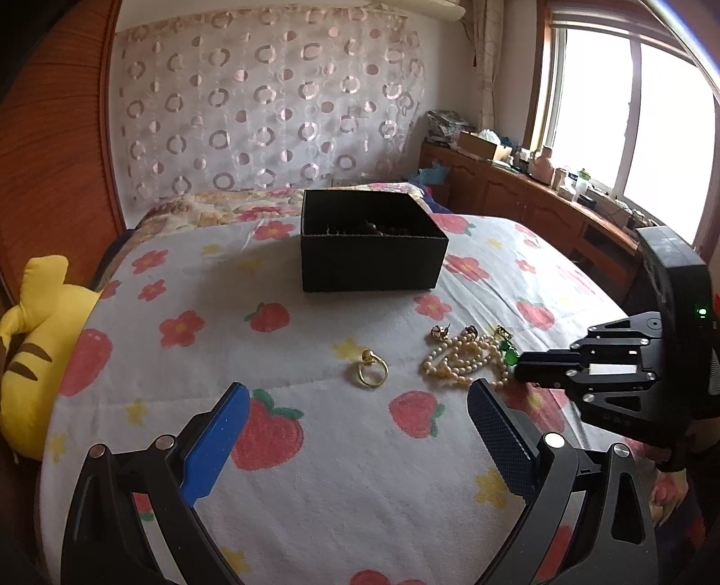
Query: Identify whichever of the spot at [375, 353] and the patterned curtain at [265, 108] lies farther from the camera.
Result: the patterned curtain at [265, 108]
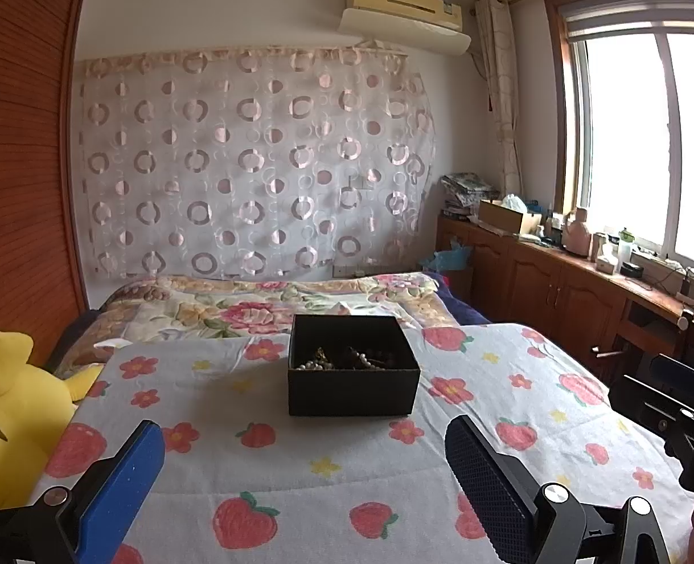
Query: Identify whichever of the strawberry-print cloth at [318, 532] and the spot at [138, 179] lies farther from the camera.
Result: the spot at [138, 179]
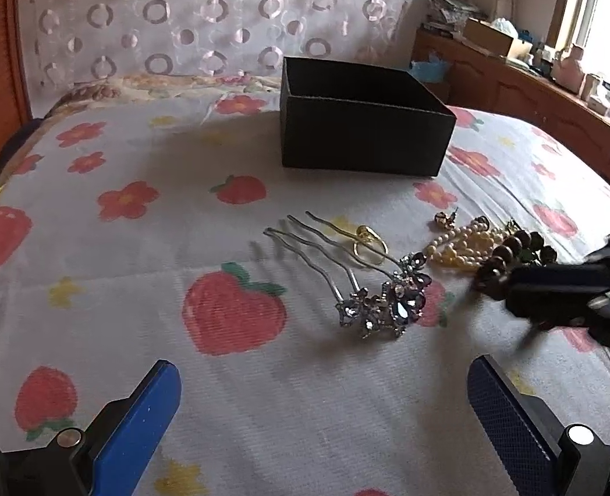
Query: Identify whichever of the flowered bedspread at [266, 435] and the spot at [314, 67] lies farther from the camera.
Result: the spot at [314, 67]
